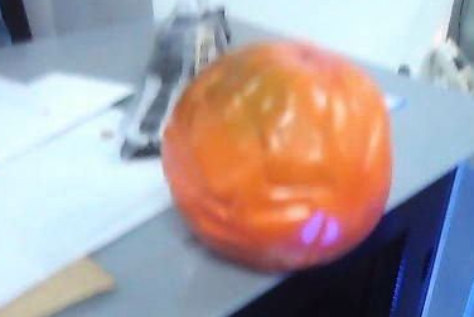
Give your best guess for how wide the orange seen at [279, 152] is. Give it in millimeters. About 74mm.
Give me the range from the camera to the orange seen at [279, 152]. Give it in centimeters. About 16.2cm.
